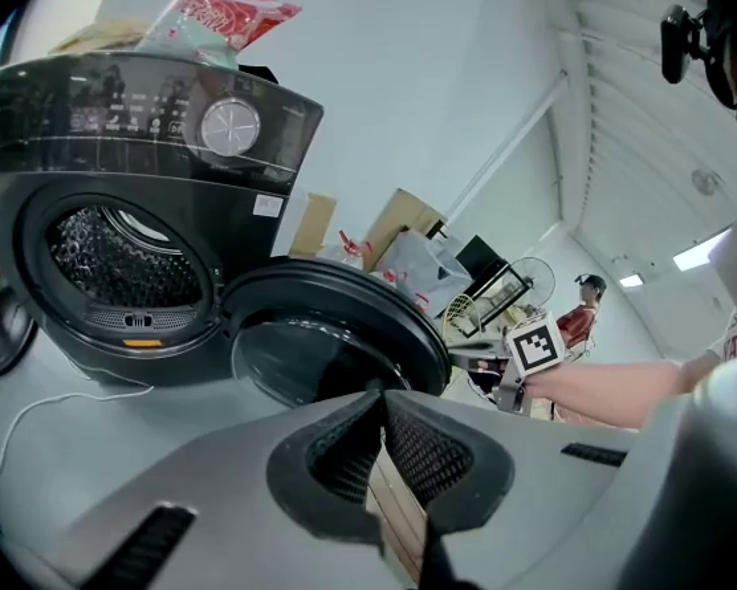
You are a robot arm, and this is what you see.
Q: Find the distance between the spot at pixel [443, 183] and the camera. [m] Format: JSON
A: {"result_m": 1.290}
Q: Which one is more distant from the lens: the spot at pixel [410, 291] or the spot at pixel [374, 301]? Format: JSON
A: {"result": "spot at pixel [410, 291]"}
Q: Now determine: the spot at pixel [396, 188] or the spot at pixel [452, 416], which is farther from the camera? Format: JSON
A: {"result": "spot at pixel [396, 188]"}
